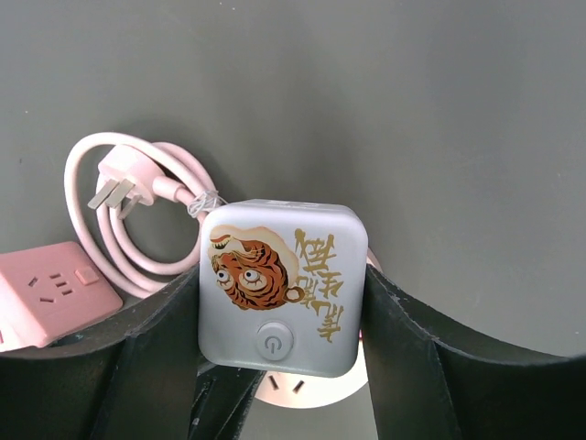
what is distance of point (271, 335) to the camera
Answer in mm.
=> The camera is 122 millimeters from point (271, 335).
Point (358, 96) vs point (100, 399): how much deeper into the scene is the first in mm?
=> The gap is 134 millimeters.
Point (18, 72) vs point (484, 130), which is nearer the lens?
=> Point (484, 130), it seems.
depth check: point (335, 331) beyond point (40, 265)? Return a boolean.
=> False
